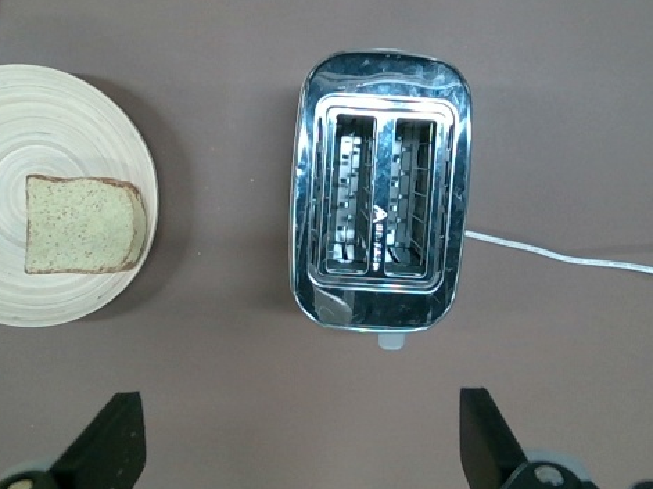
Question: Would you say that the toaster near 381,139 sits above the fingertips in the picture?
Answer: yes

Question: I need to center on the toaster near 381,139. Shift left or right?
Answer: right

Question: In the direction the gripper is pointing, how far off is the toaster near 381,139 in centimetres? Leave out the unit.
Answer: 31.9

